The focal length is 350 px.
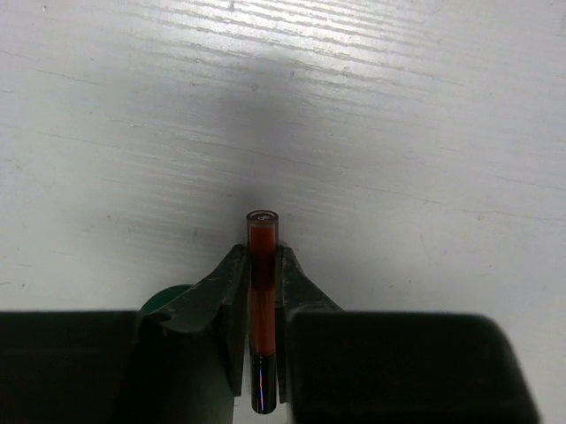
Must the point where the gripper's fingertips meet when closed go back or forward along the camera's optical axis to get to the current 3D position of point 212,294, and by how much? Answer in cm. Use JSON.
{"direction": "back", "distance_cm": 5.8}

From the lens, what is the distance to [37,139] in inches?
5.11

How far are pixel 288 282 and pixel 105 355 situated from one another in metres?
0.071

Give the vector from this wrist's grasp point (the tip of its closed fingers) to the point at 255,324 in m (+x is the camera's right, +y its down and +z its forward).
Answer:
(-0.004, 0.032, 0.004)

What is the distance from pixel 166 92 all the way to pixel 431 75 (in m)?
0.096

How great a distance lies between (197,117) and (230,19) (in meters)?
0.035

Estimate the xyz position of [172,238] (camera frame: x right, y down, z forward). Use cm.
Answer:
(-4.4, 1.0, 14.6)

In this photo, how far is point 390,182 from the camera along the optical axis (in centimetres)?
14.0

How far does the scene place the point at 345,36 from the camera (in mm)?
120

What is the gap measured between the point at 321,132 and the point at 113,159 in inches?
3.17

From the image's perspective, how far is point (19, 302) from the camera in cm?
15.6

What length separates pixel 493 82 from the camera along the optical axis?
12.7cm

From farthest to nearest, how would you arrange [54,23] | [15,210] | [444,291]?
[444,291], [15,210], [54,23]

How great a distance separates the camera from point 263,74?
124 mm

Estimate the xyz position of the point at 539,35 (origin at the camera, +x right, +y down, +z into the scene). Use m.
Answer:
(0.093, -0.063, 0.121)

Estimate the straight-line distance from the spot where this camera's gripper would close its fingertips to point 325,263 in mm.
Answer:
27

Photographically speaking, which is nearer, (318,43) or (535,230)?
(318,43)

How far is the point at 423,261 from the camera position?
15.4cm

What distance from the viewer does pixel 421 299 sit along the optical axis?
0.161m

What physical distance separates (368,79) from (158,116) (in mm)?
78

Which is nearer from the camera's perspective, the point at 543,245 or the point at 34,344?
the point at 34,344

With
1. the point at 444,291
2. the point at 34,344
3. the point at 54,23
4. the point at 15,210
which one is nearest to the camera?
the point at 34,344

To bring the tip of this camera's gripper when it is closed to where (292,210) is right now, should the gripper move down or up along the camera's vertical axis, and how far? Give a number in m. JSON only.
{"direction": "up", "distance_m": 0.019}

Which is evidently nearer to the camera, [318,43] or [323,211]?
[318,43]

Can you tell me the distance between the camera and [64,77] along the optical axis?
4.80 inches

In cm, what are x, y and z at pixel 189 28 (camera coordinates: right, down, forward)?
(-3.0, -6.4, 11.7)
